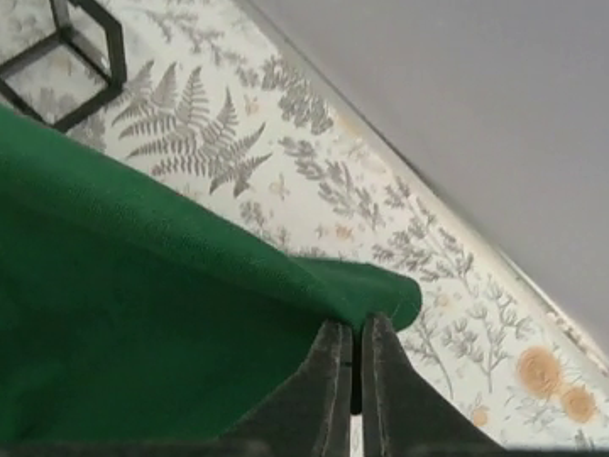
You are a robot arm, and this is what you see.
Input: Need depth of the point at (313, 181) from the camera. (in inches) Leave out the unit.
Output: 21.3
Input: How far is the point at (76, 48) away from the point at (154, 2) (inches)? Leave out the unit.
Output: 3.1
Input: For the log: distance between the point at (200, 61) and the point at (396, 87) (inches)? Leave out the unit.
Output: 6.5
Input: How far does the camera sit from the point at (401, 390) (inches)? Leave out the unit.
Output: 3.8
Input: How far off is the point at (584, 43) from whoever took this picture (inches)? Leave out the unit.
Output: 15.3
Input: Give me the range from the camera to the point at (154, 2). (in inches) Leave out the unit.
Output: 22.8
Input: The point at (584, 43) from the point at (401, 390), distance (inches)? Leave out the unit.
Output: 14.0
